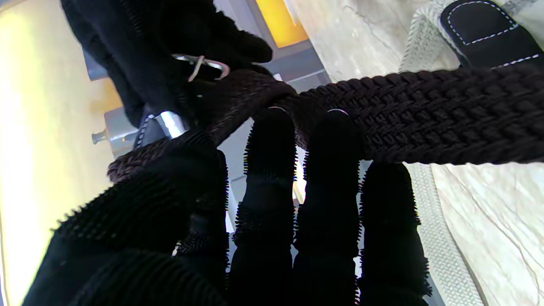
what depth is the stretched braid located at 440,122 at about 9.4 cm
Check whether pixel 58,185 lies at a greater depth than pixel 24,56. nope
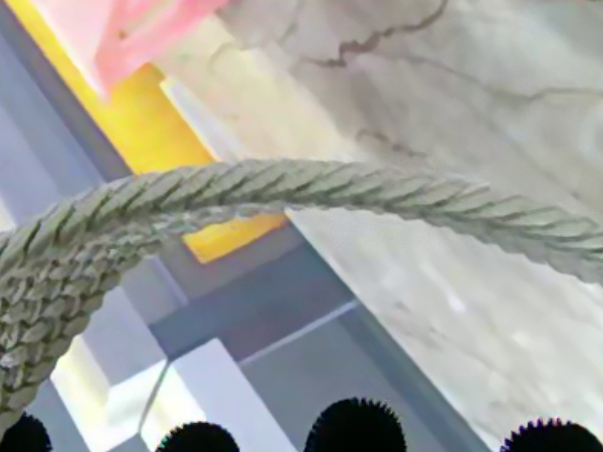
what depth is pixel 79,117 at about 61.8 cm
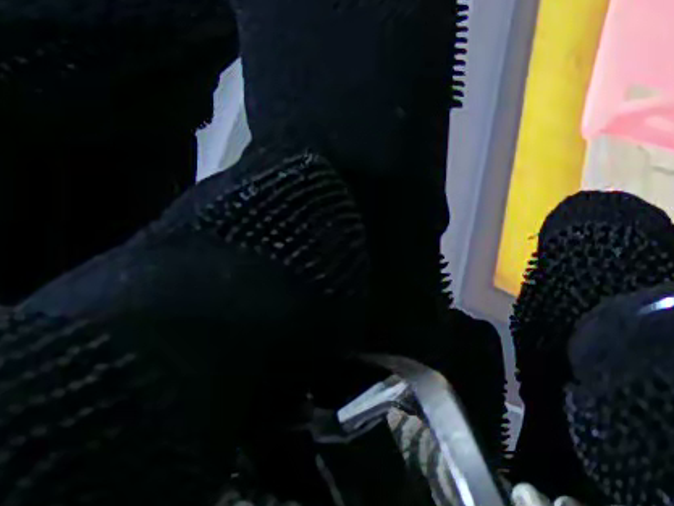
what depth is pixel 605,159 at about 59.3 cm
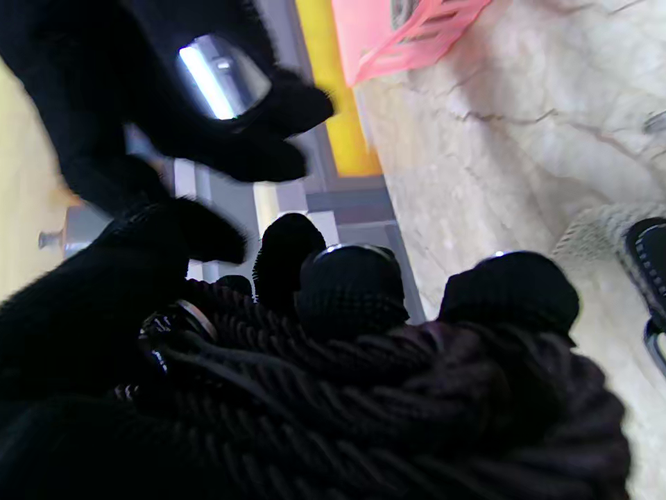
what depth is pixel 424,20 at about 26.3 cm
